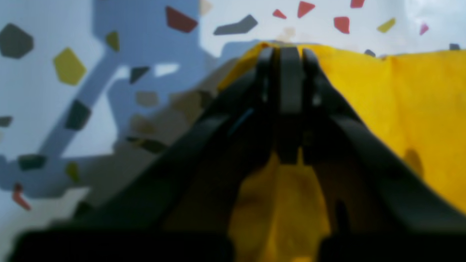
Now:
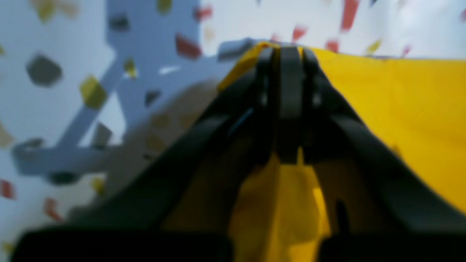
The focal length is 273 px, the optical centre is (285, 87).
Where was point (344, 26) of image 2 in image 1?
[354, 3]
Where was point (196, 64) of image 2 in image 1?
[190, 41]
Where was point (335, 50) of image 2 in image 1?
[344, 31]
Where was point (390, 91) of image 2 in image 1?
[403, 77]
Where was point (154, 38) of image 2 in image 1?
[142, 11]
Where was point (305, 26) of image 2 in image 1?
[311, 2]
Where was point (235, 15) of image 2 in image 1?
out of view
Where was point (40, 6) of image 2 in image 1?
out of view
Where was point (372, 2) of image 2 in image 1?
out of view
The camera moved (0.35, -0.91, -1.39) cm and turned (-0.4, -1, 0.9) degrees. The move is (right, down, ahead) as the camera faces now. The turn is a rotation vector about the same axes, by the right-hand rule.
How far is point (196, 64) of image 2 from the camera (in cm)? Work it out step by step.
In image 1: (190, 41)
Lens distortion: small
Corrected for the turn = (190, 41) rotated by (0.4, 1, -0.9) degrees = (194, 41)
Disparity in y = 41 - 64 = -23 px
Pixels from centre = 41 - 87 = -46 px
Depth = (focal length * move down - pixels from centre * move ahead) / disparity = (273 * (-0.91) - (-46) * (-1.39)) / (-23) = (-248.43 - 63.94) / (-23) = -312.37 / (-23) = 13.6 cm
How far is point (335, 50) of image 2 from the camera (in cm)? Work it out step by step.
In image 1: (344, 31)
Lens distortion: small
Corrected for the turn = (344, 31) rotated by (0.4, 1, -0.9) degrees = (348, 28)
Disparity in y = 28 - 50 = -22 px
Pixels from centre = 28 - 87 = -59 px
Depth = (focal length * move down - pixels from centre * move ahead) / disparity = (273 * (-0.91) - (-59) * (-1.39)) / (-22) = (-248.43 - 82.01) / (-22) = -330.44 / (-22) = 15.0 cm
